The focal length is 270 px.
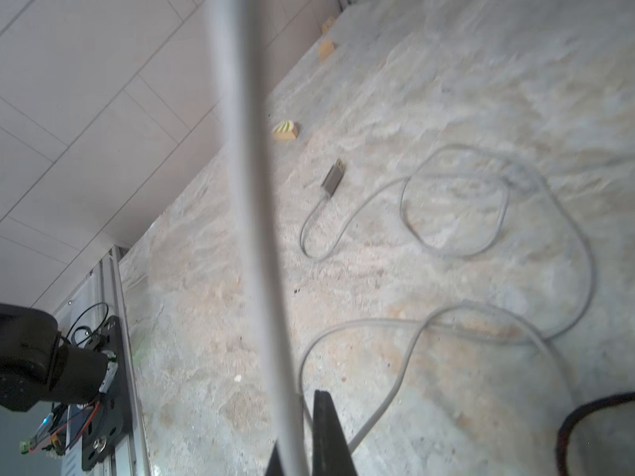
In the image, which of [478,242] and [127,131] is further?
[127,131]

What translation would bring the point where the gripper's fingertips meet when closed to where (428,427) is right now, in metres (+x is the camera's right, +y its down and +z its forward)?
(0.079, 0.065, 0.086)

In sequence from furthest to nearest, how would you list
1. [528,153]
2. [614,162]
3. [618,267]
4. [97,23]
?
[97,23]
[528,153]
[614,162]
[618,267]

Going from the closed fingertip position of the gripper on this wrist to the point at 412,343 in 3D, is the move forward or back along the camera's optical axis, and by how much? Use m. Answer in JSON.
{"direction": "forward", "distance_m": 0.117}

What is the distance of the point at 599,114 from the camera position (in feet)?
0.768

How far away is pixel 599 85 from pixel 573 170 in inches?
3.47

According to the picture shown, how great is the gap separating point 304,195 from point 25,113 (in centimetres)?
48.1

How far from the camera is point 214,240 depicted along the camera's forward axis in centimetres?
41.0

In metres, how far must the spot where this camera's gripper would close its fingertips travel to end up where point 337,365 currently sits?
0.145

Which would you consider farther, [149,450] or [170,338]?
[170,338]

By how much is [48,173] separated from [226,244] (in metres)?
0.378

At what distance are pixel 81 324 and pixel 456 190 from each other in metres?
0.627

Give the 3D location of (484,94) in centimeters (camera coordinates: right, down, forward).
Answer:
(17.9, -14.3, 30.3)

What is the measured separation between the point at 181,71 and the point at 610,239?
65.2cm

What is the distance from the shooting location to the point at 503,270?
20.5 cm

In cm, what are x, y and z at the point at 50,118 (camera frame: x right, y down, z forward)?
(-45.2, -18.9, 45.2)

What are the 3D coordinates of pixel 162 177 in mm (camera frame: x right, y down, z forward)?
(-338, -122, 582)

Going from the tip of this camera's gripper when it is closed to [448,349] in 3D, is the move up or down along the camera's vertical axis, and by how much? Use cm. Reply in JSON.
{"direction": "down", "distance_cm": 2.1}

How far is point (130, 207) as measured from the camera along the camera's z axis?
569 millimetres

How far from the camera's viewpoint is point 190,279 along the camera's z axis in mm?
391

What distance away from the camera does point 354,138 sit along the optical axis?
37.2cm

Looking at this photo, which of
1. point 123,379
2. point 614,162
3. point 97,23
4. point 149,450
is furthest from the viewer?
point 97,23

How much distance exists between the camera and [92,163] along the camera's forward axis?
50.6cm

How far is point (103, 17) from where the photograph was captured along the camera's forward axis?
44.8 cm

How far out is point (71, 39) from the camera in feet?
1.429

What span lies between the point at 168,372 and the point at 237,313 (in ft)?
0.372

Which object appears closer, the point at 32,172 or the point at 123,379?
the point at 123,379
